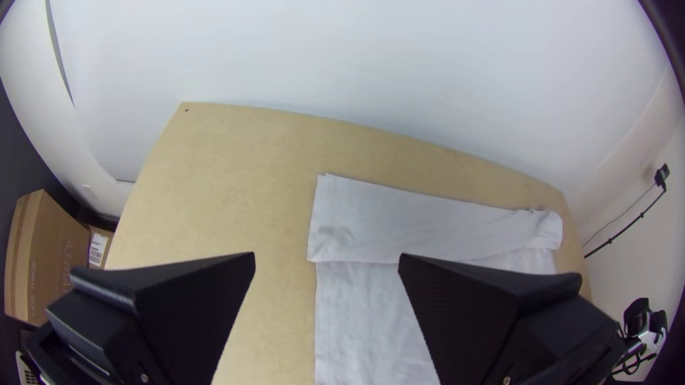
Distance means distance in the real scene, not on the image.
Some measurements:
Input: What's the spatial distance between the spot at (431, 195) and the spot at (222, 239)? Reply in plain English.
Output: Roughly 35.2cm in a straight line.
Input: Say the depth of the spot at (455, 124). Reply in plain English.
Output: Looks like 48.6cm.
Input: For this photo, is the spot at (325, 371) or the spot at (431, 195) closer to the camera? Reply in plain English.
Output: It's the spot at (325, 371).
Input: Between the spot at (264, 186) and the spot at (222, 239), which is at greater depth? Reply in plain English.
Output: The spot at (264, 186) lies farther out.
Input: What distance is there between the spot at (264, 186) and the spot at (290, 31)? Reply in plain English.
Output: About 25.1cm.
